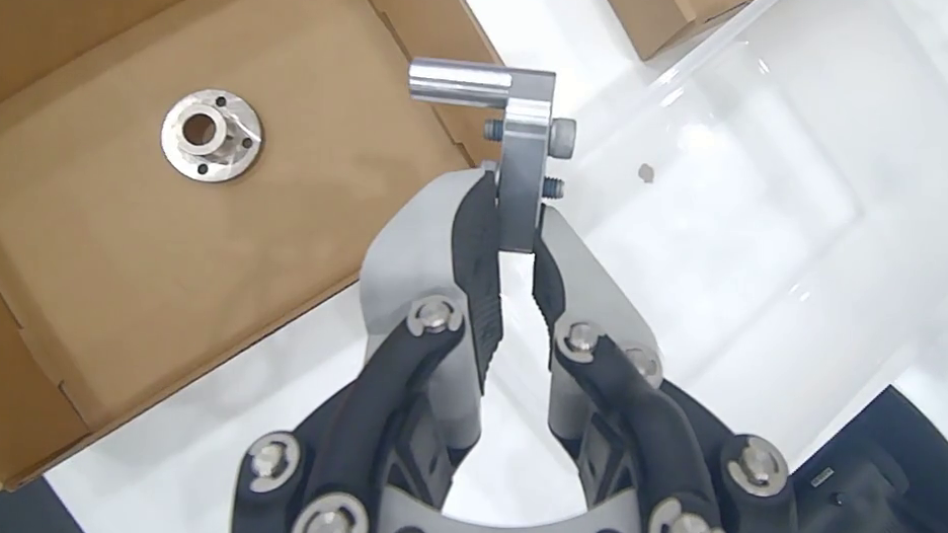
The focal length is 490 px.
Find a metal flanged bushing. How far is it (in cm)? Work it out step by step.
Location: (209, 128)
Endpoints: (161, 135), (261, 135)
Size in the image = 261 - 161 = 100 px
Physical size ~ 5.9 cm
Distance = focal length * physical size / size in the image = 490 * 5.9 / 100 = 28.9 cm
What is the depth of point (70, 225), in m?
0.29
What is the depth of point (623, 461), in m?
0.07
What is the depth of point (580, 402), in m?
0.08
